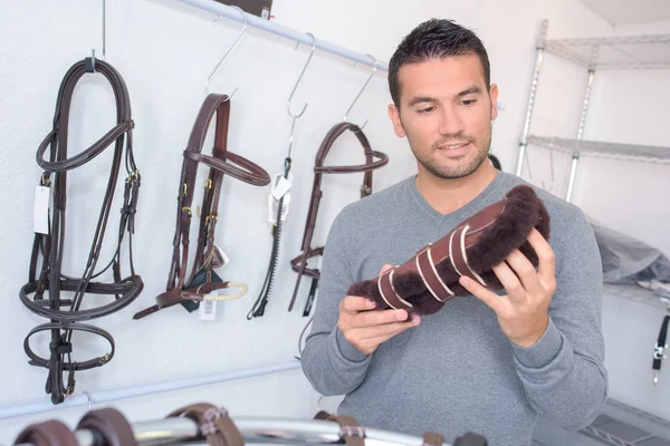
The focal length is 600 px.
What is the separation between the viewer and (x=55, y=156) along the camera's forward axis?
1.08 metres

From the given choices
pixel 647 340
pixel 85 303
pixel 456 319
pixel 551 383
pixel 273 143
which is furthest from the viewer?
pixel 647 340

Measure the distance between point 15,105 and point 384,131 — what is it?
1.04 metres

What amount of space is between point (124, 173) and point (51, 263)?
0.26m

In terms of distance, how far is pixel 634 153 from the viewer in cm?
203

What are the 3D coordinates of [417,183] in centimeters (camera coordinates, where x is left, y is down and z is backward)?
(-15, -7, -108)

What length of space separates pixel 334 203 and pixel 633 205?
1344 millimetres

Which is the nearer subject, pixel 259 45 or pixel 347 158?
pixel 259 45

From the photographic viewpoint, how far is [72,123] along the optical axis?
117 cm

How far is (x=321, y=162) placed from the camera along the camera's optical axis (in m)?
1.53

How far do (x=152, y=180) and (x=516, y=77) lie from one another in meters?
1.52

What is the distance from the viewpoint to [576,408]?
834 millimetres

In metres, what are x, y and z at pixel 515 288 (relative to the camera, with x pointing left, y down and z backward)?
(-0.21, 0.08, -0.69)

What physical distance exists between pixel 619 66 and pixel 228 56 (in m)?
1.77

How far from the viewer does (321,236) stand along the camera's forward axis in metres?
1.69

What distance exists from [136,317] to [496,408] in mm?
778

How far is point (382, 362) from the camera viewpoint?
101 cm

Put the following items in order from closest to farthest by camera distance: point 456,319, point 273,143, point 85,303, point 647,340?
point 456,319 → point 85,303 → point 273,143 → point 647,340

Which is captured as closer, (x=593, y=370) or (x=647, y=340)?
(x=593, y=370)

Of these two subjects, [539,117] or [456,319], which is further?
[539,117]

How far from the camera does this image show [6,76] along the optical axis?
108 centimetres

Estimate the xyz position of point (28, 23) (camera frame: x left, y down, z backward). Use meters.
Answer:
(0.56, -0.36, -1.09)

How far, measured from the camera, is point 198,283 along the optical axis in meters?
1.31
